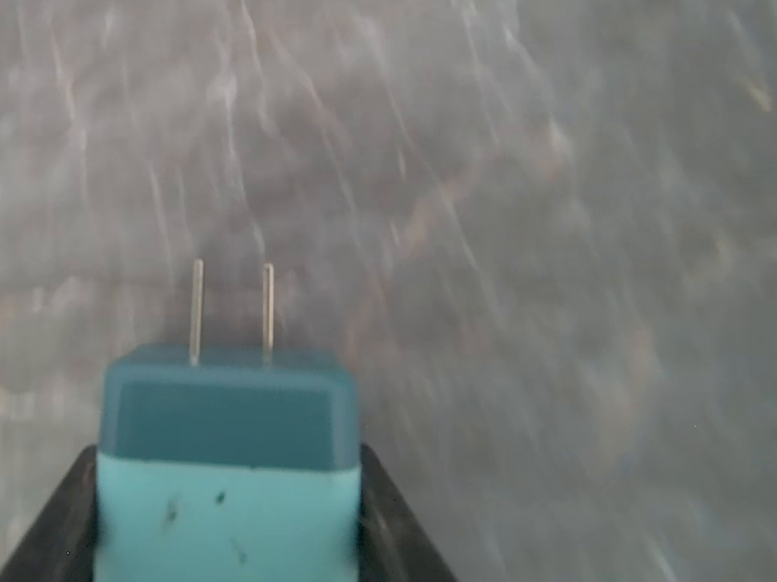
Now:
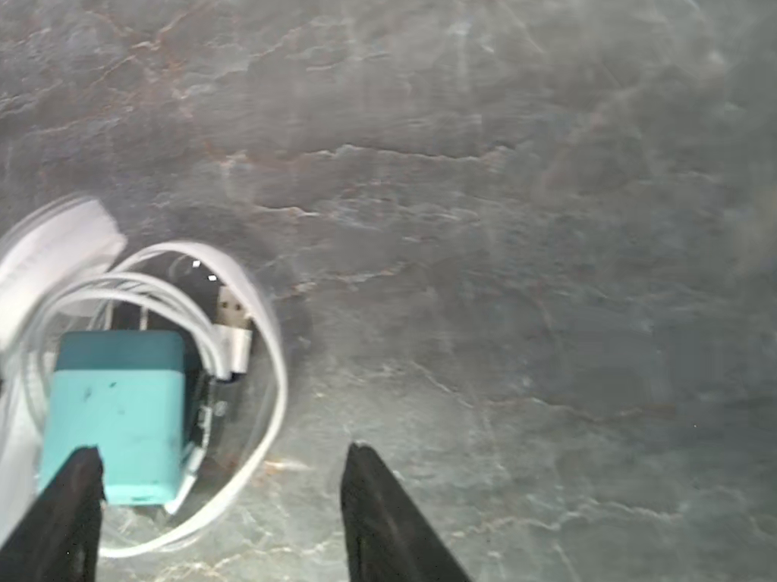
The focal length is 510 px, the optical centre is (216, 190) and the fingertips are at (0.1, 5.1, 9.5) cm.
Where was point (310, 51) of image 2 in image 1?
[9, 125]
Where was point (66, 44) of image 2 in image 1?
out of view
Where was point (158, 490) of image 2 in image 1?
out of view
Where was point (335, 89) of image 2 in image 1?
[50, 189]
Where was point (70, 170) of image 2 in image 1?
out of view
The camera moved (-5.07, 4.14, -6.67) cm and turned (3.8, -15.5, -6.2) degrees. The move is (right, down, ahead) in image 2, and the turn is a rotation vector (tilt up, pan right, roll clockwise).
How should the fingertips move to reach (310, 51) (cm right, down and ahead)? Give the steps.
Match in image 1: (9, 125)
Lens distortion: small
Without the rotation = (9, 125) rotated by (-3.8, 15.5, 6.2) degrees = (163, 149)
Parallax in x = 163 - 310 = -147 px
Pixels from centre = 163 - 216 = -53 px
Depth = (focal length * move right - pixels from centre * move ahead) / parallax = (510 * (-5.07) - (-53) * (-6.67)) / (-147) = (-2585.7 - 353.51) / (-147) = -2939.21 / (-147) = 20.0 cm
Right of the camera ≈ 3.7 cm
Down from the camera ≈ -5.1 cm
Offset = (right, down, depth) - fingertips = (3.7, -5.1, 20.0) - (0.1, 5.1, 9.5) = (3.6, -10.2, 10.5) cm
Is that point where the fingertips would close? no
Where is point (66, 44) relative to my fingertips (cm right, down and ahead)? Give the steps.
Match in image 1: out of view, so can't triangulate
Depth ≈ 25.2 cm
Right of the camera ≈ -7.5 cm
Down from the camera ≈ -6.8 cm
Offset = (right, down, depth) - fingertips = (-7.5, -6.8, 25.2) - (0.1, 5.1, 9.5) = (-7.6, -11.9, 15.7) cm
Is that point where the fingertips would close? no
